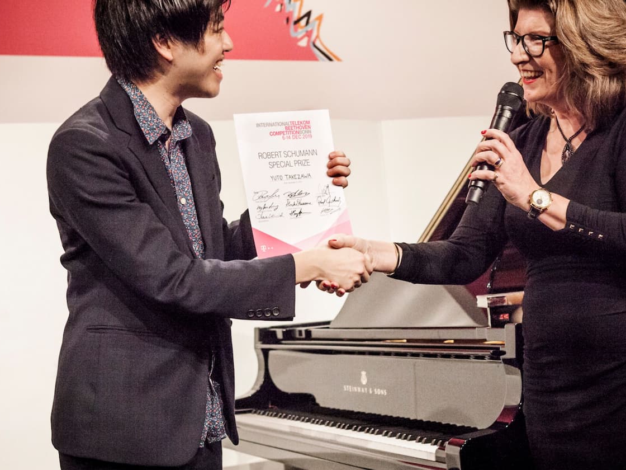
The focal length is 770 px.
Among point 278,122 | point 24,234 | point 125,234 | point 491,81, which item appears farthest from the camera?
point 491,81

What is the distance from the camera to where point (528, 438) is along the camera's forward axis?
6.14ft

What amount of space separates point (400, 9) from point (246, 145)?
9.63ft

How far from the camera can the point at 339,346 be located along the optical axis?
2757mm

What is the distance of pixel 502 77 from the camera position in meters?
4.59

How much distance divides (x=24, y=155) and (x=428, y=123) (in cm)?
221

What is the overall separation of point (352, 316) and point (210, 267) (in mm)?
1456

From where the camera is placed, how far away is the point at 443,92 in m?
4.48

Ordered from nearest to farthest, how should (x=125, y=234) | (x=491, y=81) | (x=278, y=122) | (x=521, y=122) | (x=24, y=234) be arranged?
(x=125, y=234)
(x=278, y=122)
(x=521, y=122)
(x=24, y=234)
(x=491, y=81)

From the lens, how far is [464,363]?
231 centimetres

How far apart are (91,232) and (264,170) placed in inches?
16.5

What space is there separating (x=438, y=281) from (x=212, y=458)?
2.52ft

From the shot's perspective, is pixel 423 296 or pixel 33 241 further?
pixel 33 241

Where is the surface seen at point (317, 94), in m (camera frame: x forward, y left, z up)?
(4.20, -0.03, 0.76)

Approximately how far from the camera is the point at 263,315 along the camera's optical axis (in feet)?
4.98

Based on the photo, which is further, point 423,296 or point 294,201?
point 423,296

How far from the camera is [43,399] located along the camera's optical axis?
3692 mm

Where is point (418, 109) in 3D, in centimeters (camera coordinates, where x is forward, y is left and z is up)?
(445, -61, 72)

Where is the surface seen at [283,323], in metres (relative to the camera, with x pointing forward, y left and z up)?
(3.63, 0.14, -0.42)

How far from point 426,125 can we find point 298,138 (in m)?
2.86

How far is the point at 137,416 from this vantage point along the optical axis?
1410 millimetres

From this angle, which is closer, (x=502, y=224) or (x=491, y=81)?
(x=502, y=224)

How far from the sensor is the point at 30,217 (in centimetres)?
367
